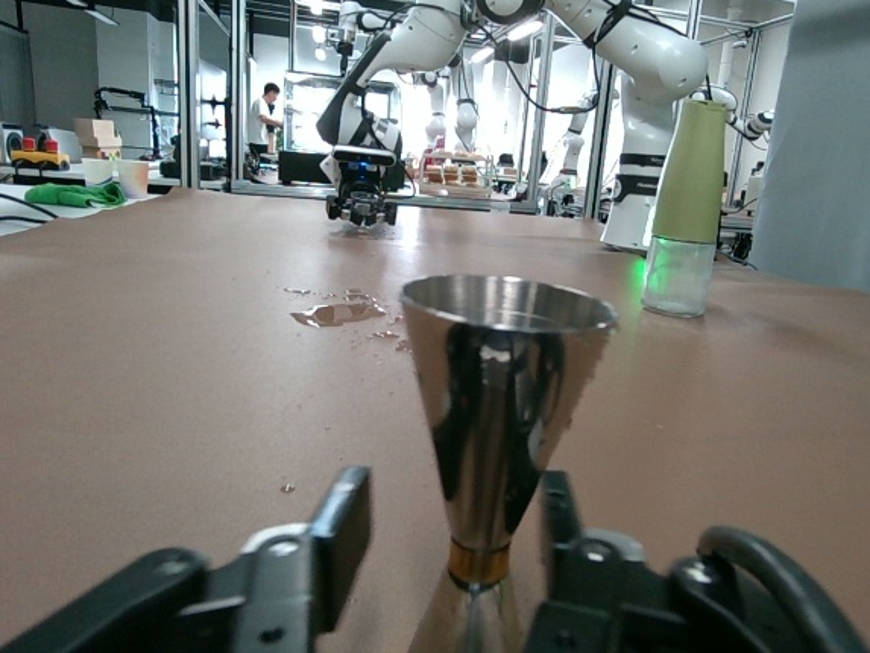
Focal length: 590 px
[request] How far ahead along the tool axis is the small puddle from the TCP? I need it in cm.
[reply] ~38.8cm
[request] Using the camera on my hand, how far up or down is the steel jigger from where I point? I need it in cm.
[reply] Up by 5.0cm
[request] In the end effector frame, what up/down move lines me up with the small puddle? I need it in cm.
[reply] Up by 1.2cm
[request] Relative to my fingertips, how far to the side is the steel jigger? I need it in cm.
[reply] Right by 1.3cm
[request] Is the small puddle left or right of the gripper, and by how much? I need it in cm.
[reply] Left by 12.9cm
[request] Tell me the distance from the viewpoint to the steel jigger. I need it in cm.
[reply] ~12.6cm
